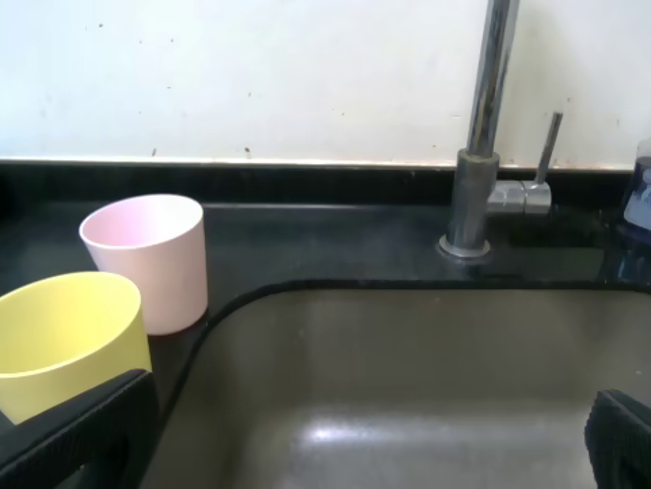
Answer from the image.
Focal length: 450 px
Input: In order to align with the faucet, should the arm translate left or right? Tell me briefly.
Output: The faucet lies to the gripper's right.
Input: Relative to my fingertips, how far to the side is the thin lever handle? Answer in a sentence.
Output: Relative to the jaws, the side-to-side position of the thin lever handle is 0.15 meters right.
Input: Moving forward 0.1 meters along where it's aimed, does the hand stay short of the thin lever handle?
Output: yes
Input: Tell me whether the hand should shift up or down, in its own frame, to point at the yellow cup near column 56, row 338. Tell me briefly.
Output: Go down.
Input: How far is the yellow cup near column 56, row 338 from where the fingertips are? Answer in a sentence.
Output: The gap between the jaw tips and the yellow cup near column 56, row 338 is about 0.22 meters.
